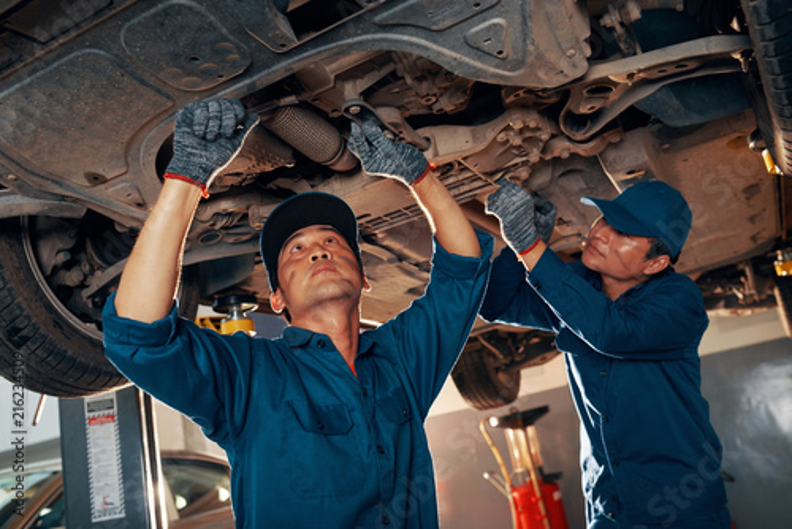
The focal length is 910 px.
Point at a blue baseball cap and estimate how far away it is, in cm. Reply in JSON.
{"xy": [648, 213], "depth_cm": 175.6}
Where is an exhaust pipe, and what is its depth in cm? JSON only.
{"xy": [311, 137], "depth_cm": 183.3}
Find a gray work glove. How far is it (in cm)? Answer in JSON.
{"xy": [208, 140], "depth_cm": 141.6}
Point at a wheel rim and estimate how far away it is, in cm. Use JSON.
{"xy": [48, 289], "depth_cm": 210.2}
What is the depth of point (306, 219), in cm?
164.6
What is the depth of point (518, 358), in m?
3.780
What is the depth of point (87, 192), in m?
1.859
